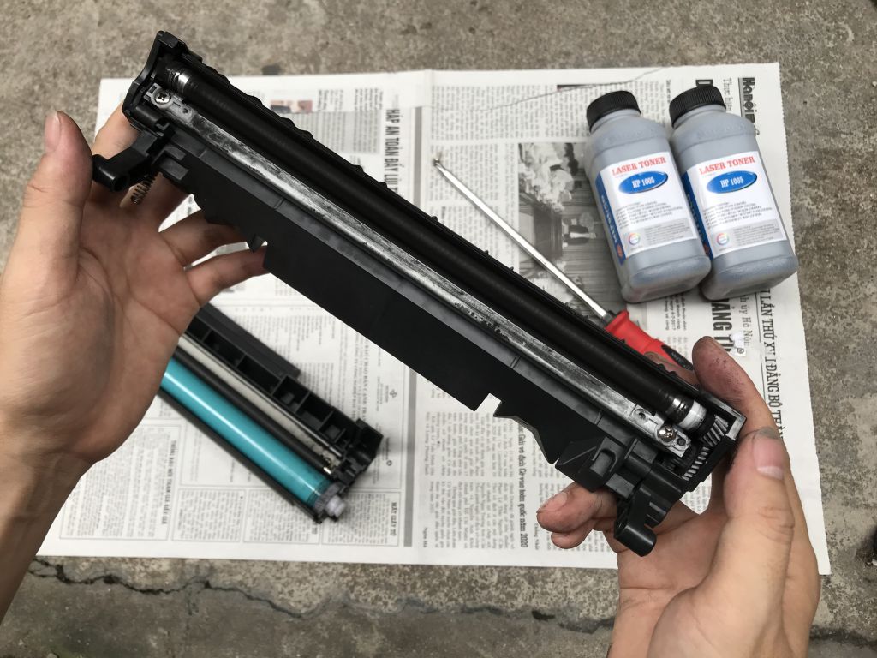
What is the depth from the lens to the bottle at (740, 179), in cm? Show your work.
Edges: (710, 84), (752, 292)
Actual size across the line of sight ≈ 16.8 cm
Size in pixels = √((752 - 710)² + (292 - 84)²) = 212 px
Focal length ≈ 710 px
Distance = focal length × actual size / size in pixels = 710 × 16.8 / 212 = 56.3 cm
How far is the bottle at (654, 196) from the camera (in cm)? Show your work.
Edges: (610, 92), (671, 296)
Actual size across the line of sight ≈ 16.8 cm
Size in pixels = √((671 - 610)² + (296 - 92)²) = 213 px
Distance = focal length × actual size / size in pixels = 710 × 16.8 / 213 = 56.0 cm
